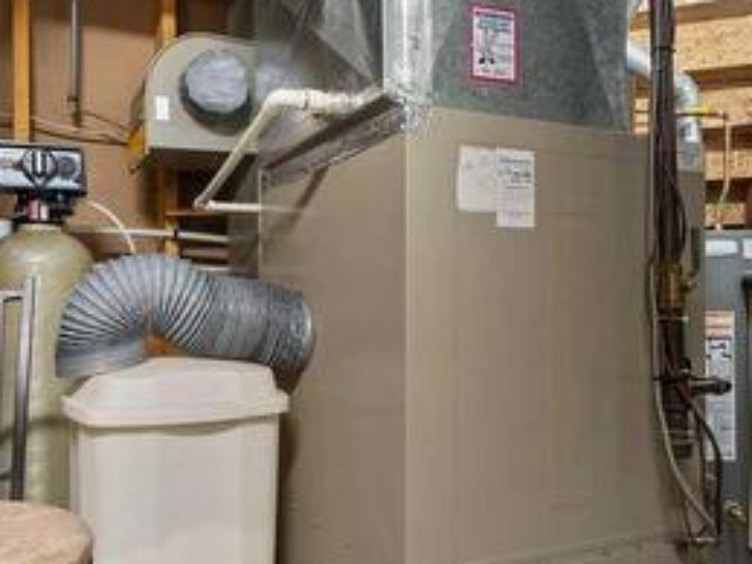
How far from the camera would you say the flexible silver duct hose is? Use cm. Round it. Answer: 138 centimeters
How far away from the viewer does the white pvc pipe at (x=262, y=123) sit? Use cm. Round it. Answer: 148 centimeters
Tell me the distance between the flexible silver duct hose at (x=178, y=318) and the white pvc pipe at (x=262, y=123). Use cm. Round it. Answer: 39 centimeters
